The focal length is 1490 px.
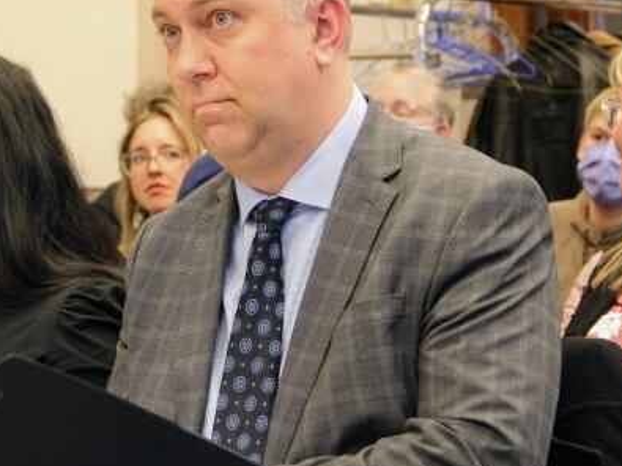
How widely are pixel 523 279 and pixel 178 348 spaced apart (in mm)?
475

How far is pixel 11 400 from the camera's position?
148 centimetres

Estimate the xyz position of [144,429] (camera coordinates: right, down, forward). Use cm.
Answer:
(-17, 20, 151)

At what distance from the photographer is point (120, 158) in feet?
15.0

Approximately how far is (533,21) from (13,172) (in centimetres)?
401

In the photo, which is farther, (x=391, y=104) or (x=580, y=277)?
(x=391, y=104)

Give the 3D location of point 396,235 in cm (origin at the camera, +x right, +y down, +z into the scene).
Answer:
(10, 0, 181)

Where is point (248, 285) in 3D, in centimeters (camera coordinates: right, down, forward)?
(-8, 7, 194)

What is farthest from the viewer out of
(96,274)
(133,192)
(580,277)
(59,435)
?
(133,192)

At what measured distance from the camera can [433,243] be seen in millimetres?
1791

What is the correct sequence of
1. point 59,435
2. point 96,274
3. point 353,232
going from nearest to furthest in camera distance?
1. point 59,435
2. point 353,232
3. point 96,274

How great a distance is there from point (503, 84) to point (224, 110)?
10.7 ft

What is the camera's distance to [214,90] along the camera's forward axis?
1881 mm

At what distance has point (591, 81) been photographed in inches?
193

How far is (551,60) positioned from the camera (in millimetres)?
5042

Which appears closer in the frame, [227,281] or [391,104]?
[227,281]

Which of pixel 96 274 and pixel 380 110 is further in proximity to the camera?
pixel 96 274

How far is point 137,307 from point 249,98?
0.37m

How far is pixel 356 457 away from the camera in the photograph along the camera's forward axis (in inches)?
67.9

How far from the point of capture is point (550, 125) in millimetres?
4964

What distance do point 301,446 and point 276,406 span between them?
6 centimetres

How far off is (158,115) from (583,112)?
1.41 m

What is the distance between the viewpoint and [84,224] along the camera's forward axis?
2640mm
